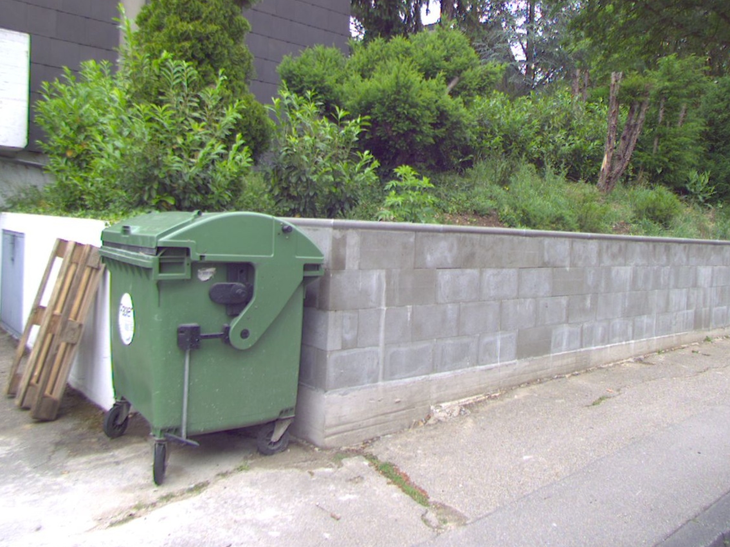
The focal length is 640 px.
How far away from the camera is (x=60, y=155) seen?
271 inches

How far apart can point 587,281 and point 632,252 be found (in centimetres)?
87

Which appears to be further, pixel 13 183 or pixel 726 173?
pixel 726 173

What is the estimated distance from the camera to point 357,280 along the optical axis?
4191 mm

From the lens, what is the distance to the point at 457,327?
4.86 m

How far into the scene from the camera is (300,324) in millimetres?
4111

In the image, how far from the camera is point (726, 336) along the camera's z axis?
7.96 metres

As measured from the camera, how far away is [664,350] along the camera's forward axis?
22.7 ft

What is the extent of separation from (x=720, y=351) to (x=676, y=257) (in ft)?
3.59

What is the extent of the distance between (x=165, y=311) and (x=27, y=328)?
2.18m

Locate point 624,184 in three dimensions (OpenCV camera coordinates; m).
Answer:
(4.98, -1.63, 12.05)

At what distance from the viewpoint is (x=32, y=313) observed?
4.99 meters

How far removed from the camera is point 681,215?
10.3 meters

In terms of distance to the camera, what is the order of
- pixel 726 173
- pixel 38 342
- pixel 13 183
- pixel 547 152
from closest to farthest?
1. pixel 38 342
2. pixel 13 183
3. pixel 547 152
4. pixel 726 173

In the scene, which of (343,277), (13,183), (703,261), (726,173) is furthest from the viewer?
(726,173)

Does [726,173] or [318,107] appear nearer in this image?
[318,107]

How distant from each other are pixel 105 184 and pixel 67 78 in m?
3.63

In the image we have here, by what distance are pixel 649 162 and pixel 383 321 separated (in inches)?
403

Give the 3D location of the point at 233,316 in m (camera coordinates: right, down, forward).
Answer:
(-0.74, 0.23, 3.62)

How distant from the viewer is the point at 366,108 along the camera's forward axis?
7100 mm

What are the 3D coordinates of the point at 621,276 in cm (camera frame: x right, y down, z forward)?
(257, 2, 633)

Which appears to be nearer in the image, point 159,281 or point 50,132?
point 159,281

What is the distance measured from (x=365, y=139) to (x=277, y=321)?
4.36 m
